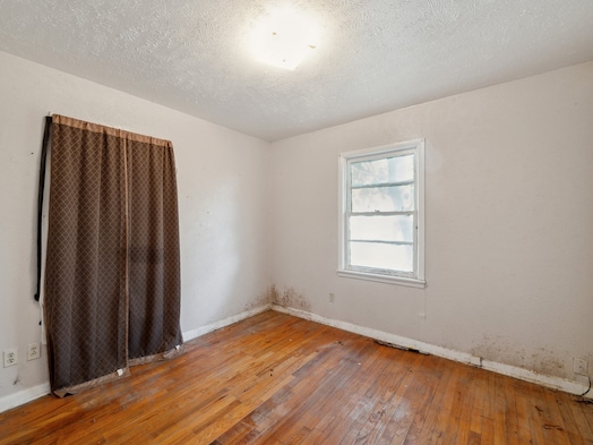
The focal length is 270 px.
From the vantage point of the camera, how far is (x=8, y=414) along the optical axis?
1738mm

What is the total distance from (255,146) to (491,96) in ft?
8.73

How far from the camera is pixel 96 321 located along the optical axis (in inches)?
84.5

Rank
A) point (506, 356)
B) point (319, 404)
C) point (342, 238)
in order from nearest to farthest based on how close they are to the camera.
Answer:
1. point (319, 404)
2. point (506, 356)
3. point (342, 238)

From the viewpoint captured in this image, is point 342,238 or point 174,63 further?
point 342,238

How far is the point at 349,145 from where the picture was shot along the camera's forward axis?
130 inches

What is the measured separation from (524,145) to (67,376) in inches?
159

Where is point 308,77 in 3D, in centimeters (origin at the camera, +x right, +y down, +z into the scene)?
(9, -118, 223)

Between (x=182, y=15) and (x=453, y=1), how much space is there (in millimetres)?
1478

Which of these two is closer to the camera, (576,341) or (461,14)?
(461,14)

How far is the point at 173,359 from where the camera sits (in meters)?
2.56

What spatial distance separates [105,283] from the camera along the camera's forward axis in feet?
7.28

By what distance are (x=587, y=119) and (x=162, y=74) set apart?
324cm

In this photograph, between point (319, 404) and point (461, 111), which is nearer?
point (319, 404)

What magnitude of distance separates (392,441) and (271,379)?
98cm

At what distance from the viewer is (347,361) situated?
2589 millimetres

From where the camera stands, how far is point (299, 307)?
3746mm

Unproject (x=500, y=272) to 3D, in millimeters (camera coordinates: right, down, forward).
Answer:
(1737, 427, 2449)

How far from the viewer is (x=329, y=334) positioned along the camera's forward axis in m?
3.19

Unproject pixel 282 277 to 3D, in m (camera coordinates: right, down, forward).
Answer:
(-0.22, 0.80, 3.95)

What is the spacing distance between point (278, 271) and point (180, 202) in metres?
1.75

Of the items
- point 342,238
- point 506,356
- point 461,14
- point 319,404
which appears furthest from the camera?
point 342,238

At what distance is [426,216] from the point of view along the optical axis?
280 cm
